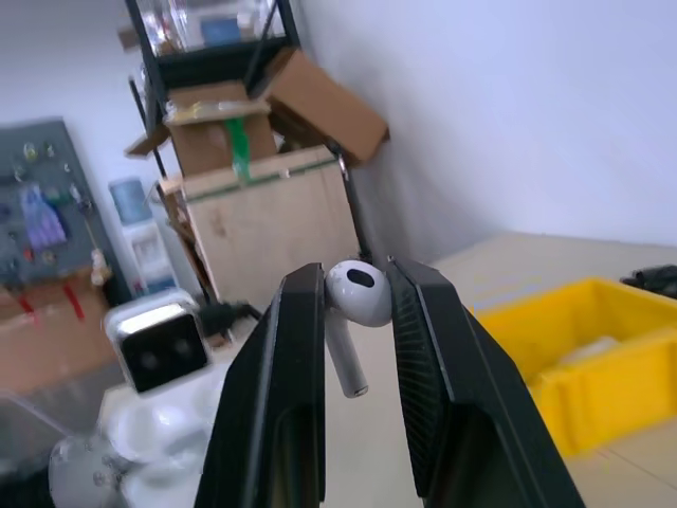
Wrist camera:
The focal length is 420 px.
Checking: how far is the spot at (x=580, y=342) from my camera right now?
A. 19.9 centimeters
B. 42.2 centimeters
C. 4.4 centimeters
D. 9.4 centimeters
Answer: B. 42.2 centimeters
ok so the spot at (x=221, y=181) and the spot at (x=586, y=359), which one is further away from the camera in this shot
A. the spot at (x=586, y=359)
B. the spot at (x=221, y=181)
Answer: B. the spot at (x=221, y=181)
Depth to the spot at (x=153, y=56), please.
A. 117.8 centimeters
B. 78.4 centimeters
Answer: A. 117.8 centimeters
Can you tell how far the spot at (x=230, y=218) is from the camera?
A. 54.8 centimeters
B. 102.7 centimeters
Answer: B. 102.7 centimeters
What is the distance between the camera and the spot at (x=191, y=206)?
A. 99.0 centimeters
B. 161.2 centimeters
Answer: A. 99.0 centimeters
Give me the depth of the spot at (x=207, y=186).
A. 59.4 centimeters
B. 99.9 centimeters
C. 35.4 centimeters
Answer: B. 99.9 centimeters
